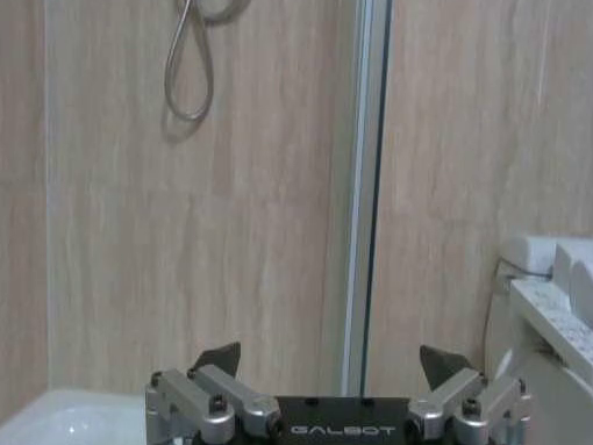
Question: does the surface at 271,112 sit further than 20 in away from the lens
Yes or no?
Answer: yes

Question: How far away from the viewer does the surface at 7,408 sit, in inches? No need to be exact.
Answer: about 38 in

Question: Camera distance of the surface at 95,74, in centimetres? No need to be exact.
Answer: about 102 cm

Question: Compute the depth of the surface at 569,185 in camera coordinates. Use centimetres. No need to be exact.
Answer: about 99 cm

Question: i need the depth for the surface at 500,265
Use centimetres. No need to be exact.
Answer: about 95 cm

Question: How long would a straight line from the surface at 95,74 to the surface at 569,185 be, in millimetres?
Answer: about 1289 mm

